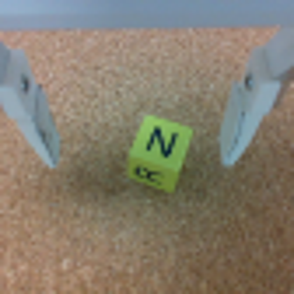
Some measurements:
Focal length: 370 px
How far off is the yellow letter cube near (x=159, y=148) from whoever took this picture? 24.1 cm.
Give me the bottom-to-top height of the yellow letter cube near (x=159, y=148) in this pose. 3.0 cm.
